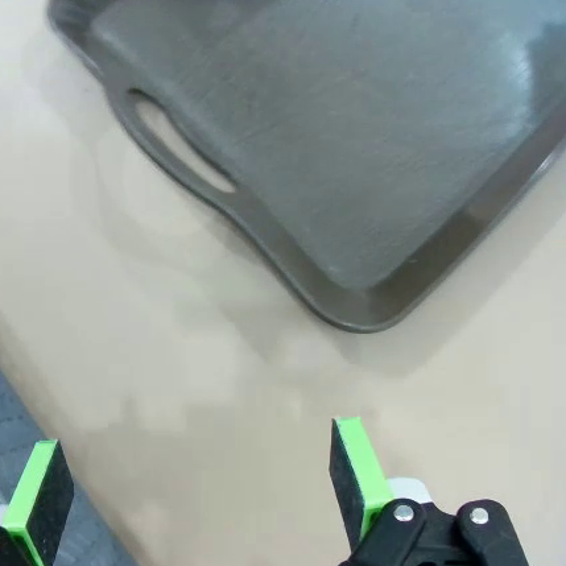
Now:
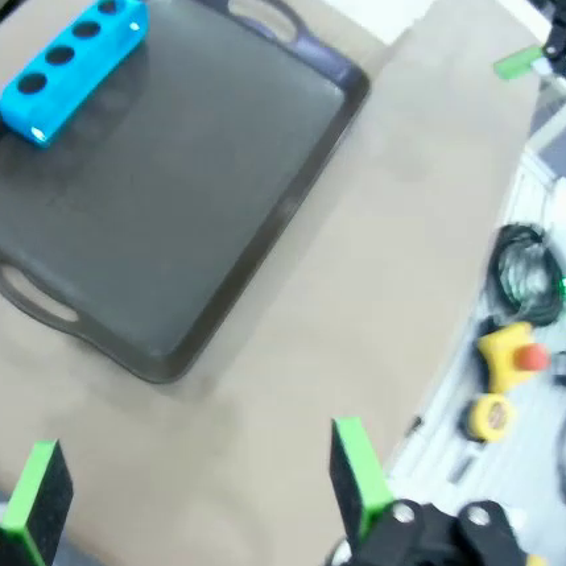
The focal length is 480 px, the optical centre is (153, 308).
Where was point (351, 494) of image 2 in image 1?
on the gripper
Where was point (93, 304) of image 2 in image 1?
[259, 177]
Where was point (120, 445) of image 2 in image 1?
[248, 416]
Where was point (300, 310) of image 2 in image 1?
[559, 281]
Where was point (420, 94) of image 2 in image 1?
out of view
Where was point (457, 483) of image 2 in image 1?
out of view
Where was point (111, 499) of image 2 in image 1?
[205, 496]
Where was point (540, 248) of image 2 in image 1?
out of view
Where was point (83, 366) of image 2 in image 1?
[225, 273]
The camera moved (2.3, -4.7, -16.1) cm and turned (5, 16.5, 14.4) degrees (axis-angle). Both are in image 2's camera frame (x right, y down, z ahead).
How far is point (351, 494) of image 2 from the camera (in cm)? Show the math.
In image 1: it moves with the camera, so can't triangulate
Estimated depth ≈ 10.5 cm
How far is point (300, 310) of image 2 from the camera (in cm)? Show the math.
In image 1: (559, 281)
Lens distortion: too large to triangulate
Estimated depth ≈ 42.5 cm
